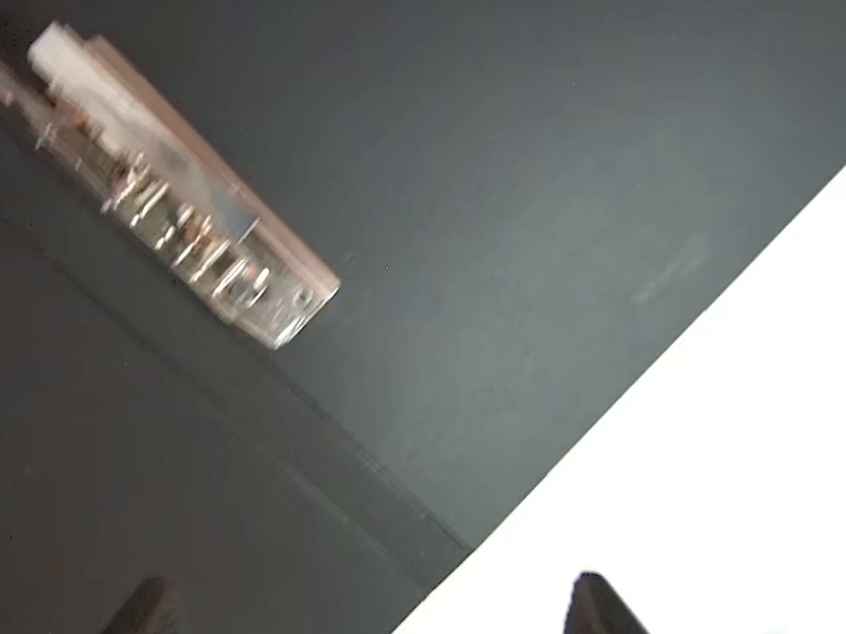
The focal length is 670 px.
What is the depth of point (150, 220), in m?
0.20
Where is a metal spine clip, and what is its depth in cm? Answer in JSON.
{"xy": [92, 110], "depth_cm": 19.4}
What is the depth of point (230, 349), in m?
0.22
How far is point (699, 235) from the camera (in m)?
0.24
